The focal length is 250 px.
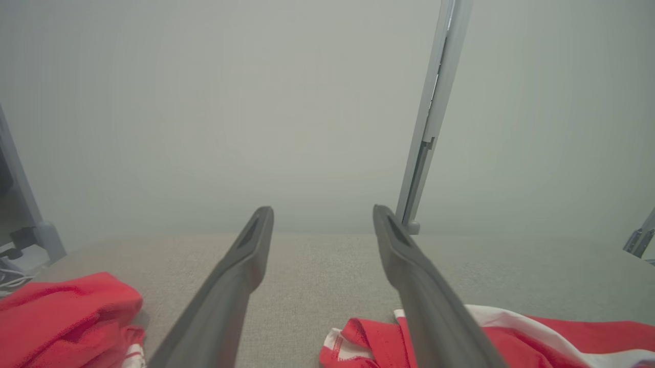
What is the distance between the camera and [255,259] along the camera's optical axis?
79 millimetres

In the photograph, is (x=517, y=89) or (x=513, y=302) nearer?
(x=513, y=302)

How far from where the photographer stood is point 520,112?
664 mm

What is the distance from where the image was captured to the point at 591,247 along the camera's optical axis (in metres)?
0.488

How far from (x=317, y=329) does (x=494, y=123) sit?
2.317ft

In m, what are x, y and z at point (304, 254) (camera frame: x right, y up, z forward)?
(-0.035, -0.090, 0.387)

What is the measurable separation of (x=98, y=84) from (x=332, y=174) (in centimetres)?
56.0

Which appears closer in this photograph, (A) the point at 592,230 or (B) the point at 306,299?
(B) the point at 306,299

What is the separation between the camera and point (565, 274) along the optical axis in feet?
1.260

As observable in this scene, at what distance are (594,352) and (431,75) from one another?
1.926 ft

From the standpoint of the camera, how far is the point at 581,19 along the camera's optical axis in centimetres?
57.4

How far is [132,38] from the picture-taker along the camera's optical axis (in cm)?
49.0

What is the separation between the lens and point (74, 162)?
571 millimetres

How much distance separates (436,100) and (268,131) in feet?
1.417

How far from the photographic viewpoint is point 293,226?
0.720m

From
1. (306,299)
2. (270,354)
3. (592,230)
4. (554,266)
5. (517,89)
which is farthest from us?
(592,230)

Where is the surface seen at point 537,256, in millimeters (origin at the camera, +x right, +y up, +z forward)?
(368, -107, 430)

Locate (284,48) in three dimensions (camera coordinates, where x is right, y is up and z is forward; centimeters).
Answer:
(-9.3, 32.1, 54.1)

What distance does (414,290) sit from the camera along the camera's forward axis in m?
0.069

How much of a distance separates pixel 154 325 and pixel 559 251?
2.114ft

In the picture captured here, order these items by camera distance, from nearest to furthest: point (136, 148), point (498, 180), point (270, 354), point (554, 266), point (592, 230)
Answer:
1. point (270, 354)
2. point (554, 266)
3. point (136, 148)
4. point (498, 180)
5. point (592, 230)

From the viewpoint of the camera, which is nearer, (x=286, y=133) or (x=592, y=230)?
(x=286, y=133)
